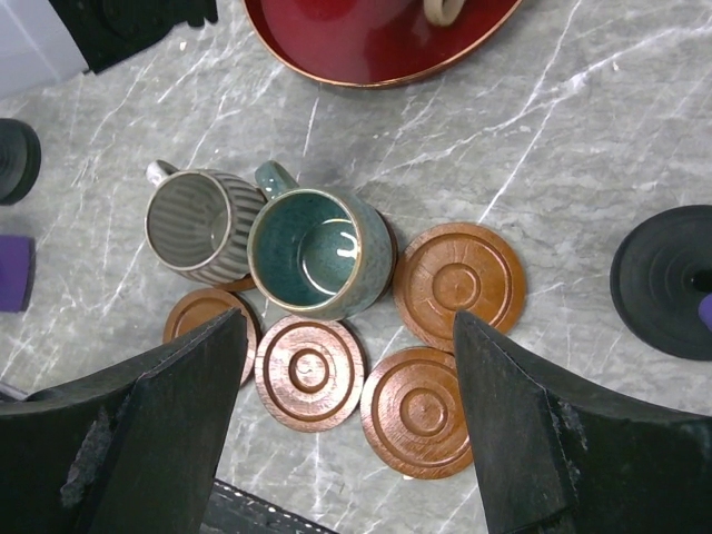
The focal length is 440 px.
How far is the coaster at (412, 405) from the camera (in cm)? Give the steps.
True size ≈ 10.7 cm
Edge pixels: (401, 352), (425, 479)
Apparent size = √((425 - 401)² + (479 - 352)²) = 129 px
Depth = focal length × true size / apparent size = 440 × 10.7 / 129 = 36.5 cm
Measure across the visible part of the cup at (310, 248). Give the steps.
True size ≈ 11.4 cm
Edge pixels: (252, 225), (388, 280)
Apparent size = √((388 - 252)² + (280 - 225)²) = 147 px
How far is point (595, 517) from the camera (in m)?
0.063
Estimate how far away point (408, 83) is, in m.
0.405
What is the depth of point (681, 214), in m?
0.323
